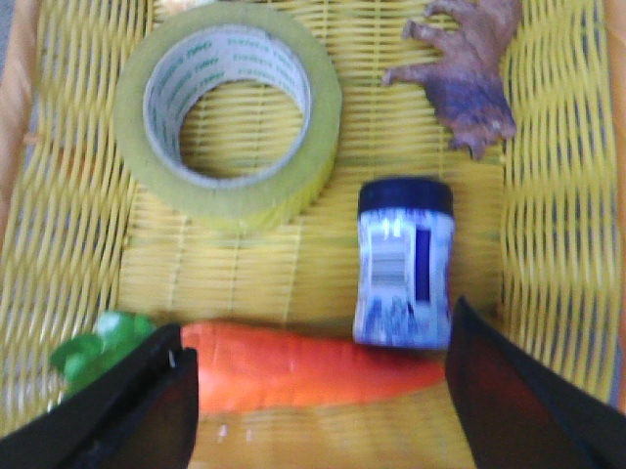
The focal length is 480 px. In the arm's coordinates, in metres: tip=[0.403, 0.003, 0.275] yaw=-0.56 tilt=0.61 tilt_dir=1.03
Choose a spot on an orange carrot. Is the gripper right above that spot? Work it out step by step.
Orange carrot: pixel (304, 367)
Spot straight below the gripper: (324, 350)
Error right in the image ≈ -0.010 m
Error up in the image ≈ -0.008 m
Image right, in the arm's axes = (cos(yaw), sin(yaw)) = (cos(-0.56), sin(-0.56)) = (0.847, -0.531)
Image up, in the arm's axes = (-sin(yaw), cos(yaw)) = (0.531, 0.847)
Move = error right * image right + error up * image up = -0.010 * (0.847, -0.531) + (-0.008) * (0.531, 0.847) = (-0.013, -0.001) m
Goal = tip + move = (0.403, 0.003) + (-0.013, -0.001) = (0.390, 0.002) m
Length of the move = sqrt((-0.013)^2 + (-0.001)^2) = 0.013 m
Lined up (within 0.02 m)? 0.013 < 0.02, so yes
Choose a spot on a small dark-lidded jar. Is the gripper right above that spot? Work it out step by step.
Small dark-lidded jar: pixel (403, 265)
Spot straight below the gripper: (324, 350)
Error right in the image ≈ 0.037 m
Error up in the image ≈ 0.039 m
Image right, in the arm's axes = (cos(yaw), sin(yaw)) = (cos(-0.56), sin(-0.56)) = (0.847, -0.531)
Image up, in the arm's axes = (-sin(yaw), cos(yaw)) = (0.531, 0.847)
Move = error right * image right + error up * image up = 0.037 * (0.847, -0.531) + 0.039 * (0.531, 0.847) = (0.052, 0.013) m
Goal = tip + move = (0.403, 0.003) + (0.052, 0.013) = (0.455, 0.016) m
Length of the move = sqrt(0.052^2 + 0.013^2) = 0.054 m
Lined up (within 0.02 m)? 0.054 >= 0.02, so no
